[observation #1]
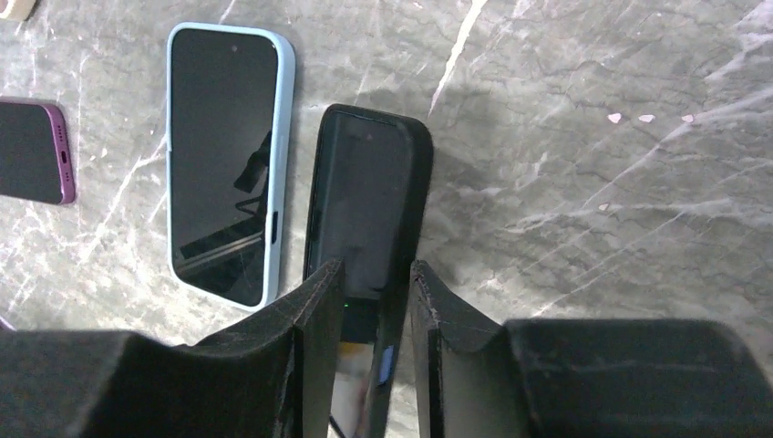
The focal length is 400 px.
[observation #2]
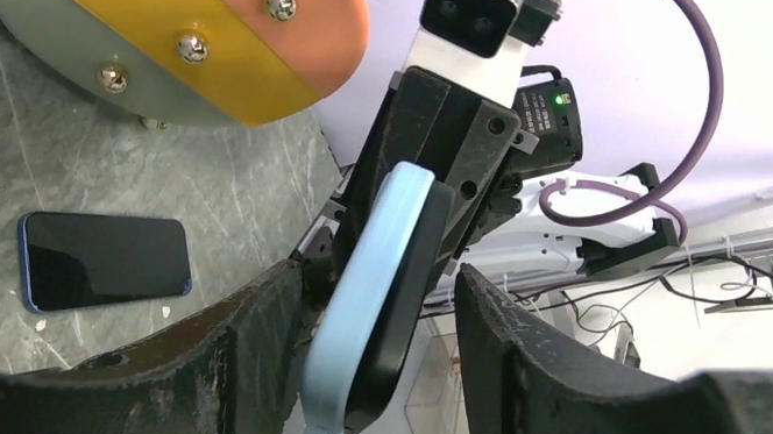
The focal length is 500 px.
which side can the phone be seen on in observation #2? Left.
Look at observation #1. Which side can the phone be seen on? Left.
